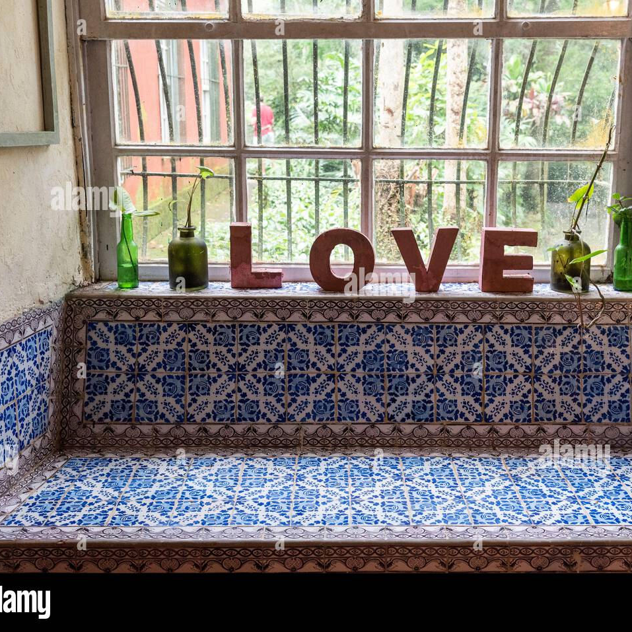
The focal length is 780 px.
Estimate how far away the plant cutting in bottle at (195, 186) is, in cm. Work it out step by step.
Edges: (208, 167), (183, 226)
Actual span ≈ 23.2 cm
Span in the image = sqrt((208 - 183)^2 + (226 - 167)^2) = 64 px
Distance = focal length * actual span / span in the image = 780 * 23.2 / 64 = 282.8 cm
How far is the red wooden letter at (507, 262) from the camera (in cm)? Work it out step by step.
Edges: (507, 228), (507, 293)
Actual span ≈ 22.8 cm
Span in the image = 293 - 228 = 65 px
Distance = focal length * actual span / span in the image = 780 * 22.8 / 65 = 273.6 cm
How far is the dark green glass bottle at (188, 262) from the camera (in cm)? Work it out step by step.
Edges: (186, 226), (188, 290)
Actual span ≈ 22.8 cm
Span in the image = sqrt((188 - 186)^2 + (290 - 226)^2) = 64 px
Distance = focal length * actual span / span in the image = 780 * 22.8 / 64 = 277.9 cm
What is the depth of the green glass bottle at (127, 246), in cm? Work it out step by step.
Edges: (126, 212), (128, 289)
Actual span ≈ 27.3 cm
Span in the image = sqrt((128 - 126)^2 + (289 - 212)^2) = 77 px
Distance = focal length * actual span / span in the image = 780 * 27.3 / 77 = 276.5 cm
